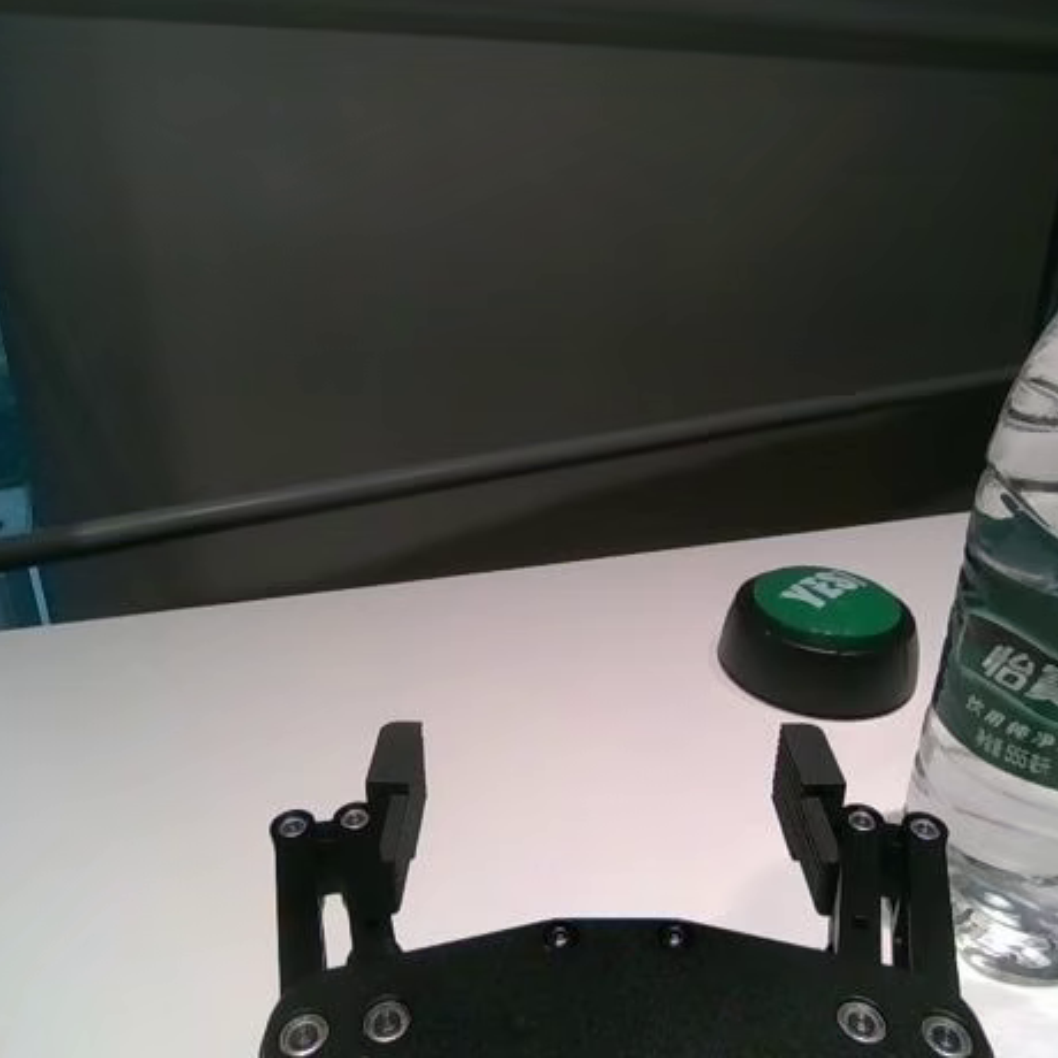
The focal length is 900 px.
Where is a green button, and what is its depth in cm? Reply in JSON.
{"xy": [829, 608], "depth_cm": 37.9}
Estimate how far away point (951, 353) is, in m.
1.217
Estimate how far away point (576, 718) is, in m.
0.365
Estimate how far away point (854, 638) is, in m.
0.360
